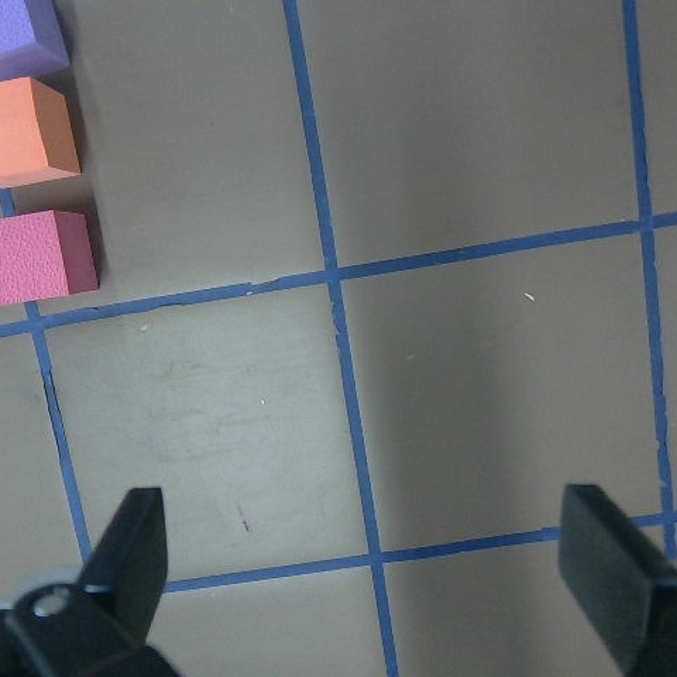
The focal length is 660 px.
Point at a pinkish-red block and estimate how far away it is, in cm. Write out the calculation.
Location: (35, 257)
Edges: (28, 215), (41, 299)
Apparent size = √((41 − 28)² + (299 − 215)²) = 85 px
Real size ≈ 5.8 cm
Distance = focal length × real size ÷ apparent size = 660 × 5.8 ÷ 85 = 45.0 cm
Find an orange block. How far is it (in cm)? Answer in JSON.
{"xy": [10, 126], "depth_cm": 44.5}
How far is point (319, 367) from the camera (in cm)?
52.9
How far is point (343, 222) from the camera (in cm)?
51.0
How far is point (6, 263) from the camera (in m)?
0.46
